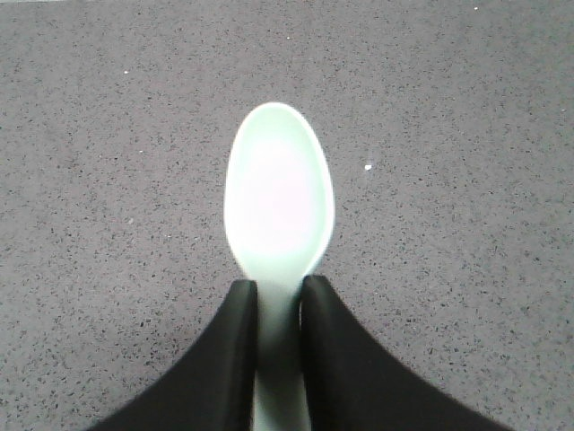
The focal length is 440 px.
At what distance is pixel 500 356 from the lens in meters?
0.33

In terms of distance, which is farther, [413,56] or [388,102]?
[413,56]

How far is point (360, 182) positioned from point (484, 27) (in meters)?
0.28

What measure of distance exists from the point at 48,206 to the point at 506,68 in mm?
484

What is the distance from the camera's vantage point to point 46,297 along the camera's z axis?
1.108ft

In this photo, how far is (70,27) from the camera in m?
0.50

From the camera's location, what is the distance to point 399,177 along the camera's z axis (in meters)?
0.41

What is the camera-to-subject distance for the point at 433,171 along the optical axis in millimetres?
412

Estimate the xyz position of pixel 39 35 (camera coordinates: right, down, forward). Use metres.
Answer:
(-0.259, -0.176, 0.490)

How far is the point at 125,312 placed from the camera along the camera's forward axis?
0.33m

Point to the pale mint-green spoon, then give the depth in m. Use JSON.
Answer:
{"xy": [277, 202], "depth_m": 0.127}

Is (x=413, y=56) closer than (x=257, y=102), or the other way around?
(x=257, y=102)

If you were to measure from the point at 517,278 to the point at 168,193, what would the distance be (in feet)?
0.98

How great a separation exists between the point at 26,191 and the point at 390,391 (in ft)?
1.30

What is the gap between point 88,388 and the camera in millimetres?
305

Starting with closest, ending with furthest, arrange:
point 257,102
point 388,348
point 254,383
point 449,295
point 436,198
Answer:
point 254,383
point 388,348
point 449,295
point 436,198
point 257,102

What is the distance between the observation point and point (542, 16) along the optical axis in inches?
21.41

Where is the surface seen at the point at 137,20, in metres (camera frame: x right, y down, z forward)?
(-0.158, -0.201, 0.509)
